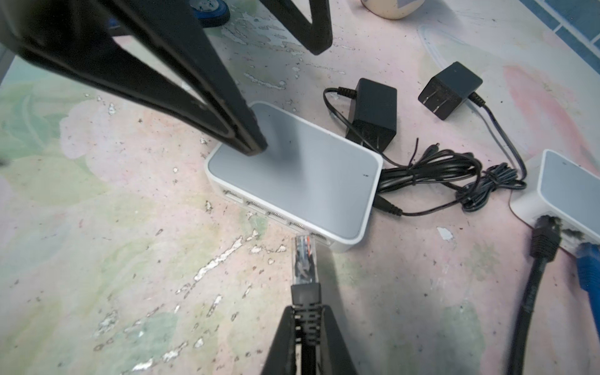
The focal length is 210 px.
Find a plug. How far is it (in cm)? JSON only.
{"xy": [448, 89], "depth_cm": 19.9}
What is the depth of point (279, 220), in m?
0.142
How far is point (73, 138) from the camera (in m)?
0.144
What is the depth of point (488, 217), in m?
0.174
